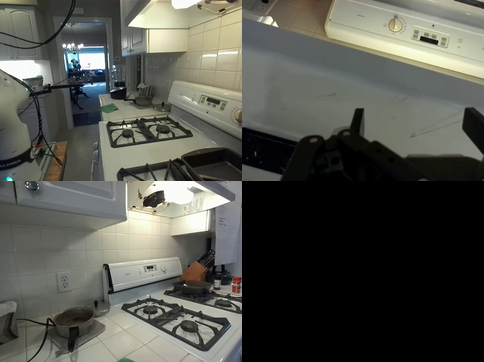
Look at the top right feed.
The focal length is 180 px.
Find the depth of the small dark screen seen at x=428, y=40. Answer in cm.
70.5 centimeters

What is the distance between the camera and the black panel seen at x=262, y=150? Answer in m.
0.297 meters

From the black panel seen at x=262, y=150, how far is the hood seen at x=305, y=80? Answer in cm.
16.3 centimeters

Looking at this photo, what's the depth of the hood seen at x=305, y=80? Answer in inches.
8.2 inches

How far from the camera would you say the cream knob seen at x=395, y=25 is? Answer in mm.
718 millimeters

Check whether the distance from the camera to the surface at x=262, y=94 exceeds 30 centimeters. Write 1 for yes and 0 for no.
0

